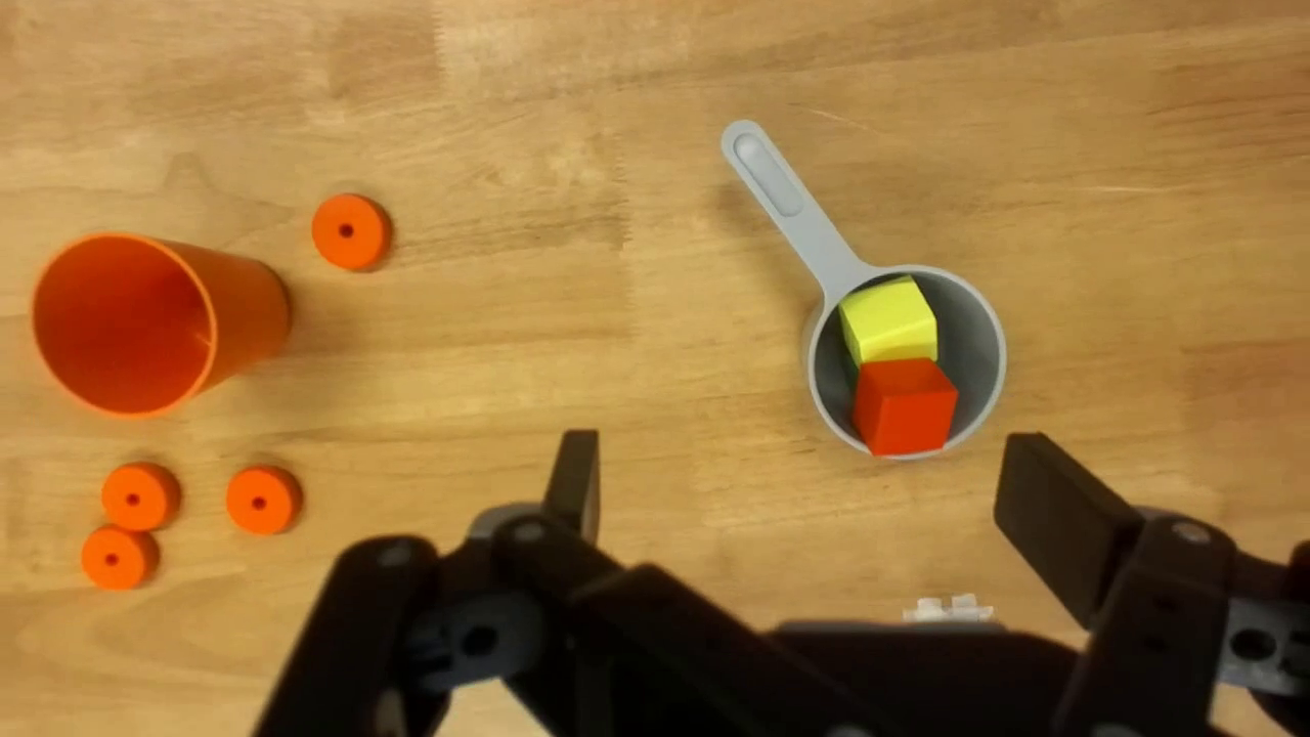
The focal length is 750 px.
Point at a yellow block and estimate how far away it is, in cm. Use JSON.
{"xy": [888, 323], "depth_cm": 32.6}
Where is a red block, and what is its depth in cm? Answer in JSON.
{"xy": [907, 395], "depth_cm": 31.2}
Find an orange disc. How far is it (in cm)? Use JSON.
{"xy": [352, 223], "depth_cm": 37.0}
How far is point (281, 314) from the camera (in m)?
0.377
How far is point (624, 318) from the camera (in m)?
0.386
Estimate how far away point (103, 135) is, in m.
0.375
